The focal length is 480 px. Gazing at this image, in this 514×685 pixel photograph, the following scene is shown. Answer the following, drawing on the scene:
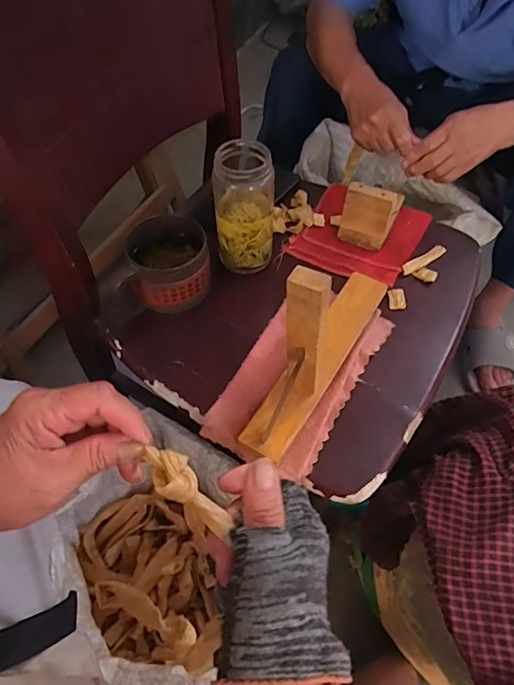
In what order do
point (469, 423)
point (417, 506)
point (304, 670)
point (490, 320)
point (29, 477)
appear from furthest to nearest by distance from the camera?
1. point (490, 320)
2. point (469, 423)
3. point (417, 506)
4. point (29, 477)
5. point (304, 670)

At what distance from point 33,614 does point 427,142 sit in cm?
75.3

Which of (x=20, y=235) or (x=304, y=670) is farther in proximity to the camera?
(x=20, y=235)

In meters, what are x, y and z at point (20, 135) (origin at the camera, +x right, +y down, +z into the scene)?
(-0.365, -0.319, 0.746)

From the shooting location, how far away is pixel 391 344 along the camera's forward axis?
56.9 cm

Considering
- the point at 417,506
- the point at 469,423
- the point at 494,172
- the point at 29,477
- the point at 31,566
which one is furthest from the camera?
the point at 494,172

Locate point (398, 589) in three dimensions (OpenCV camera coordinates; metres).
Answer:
(0.199, 0.347, 0.680)

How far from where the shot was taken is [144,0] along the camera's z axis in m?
0.493

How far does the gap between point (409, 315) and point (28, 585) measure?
50.2 cm

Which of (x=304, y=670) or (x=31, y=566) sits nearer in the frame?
(x=304, y=670)

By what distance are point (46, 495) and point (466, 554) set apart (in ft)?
1.336

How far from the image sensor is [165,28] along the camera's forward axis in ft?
1.802

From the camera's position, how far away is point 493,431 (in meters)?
0.578

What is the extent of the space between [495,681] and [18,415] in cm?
47.0

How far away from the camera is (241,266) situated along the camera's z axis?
62.0cm

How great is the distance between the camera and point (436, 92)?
3.362 ft

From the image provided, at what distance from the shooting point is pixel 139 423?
0.292m

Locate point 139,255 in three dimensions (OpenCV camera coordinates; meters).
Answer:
(-0.144, -0.107, 0.595)

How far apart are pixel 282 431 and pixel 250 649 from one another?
0.844 feet

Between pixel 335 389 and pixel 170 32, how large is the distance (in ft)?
1.477

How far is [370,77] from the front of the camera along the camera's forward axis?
74.4 cm

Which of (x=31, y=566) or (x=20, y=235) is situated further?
(x=20, y=235)

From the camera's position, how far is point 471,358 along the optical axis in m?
1.051
